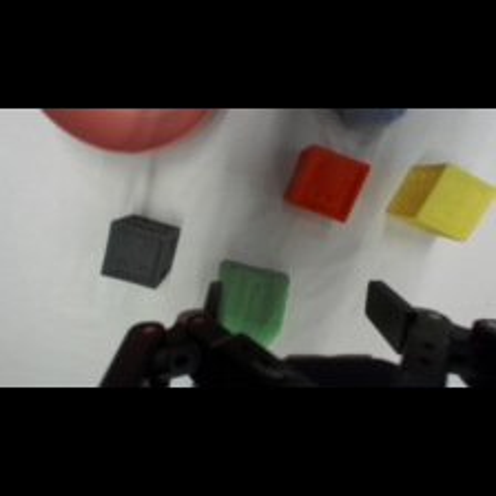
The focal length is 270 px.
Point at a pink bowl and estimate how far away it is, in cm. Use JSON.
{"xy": [111, 129], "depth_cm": 25.9}
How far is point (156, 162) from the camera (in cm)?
28.4
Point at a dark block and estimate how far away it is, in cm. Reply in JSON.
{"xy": [140, 251], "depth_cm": 25.7}
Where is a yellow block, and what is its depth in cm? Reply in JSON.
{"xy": [441, 200], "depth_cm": 24.7}
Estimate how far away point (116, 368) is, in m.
0.08
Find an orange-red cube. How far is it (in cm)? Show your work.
Location: (328, 182)
Opposite edges: (316, 211), (338, 156)
Span in pixels = √((338 − 316)² + (211 − 156)²) = 59 px
Real span ≈ 5.2 cm
Depth = focal length × real span / span in pixels = 270 × 5.2 / 59 = 23.8 cm
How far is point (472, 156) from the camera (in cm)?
28.9
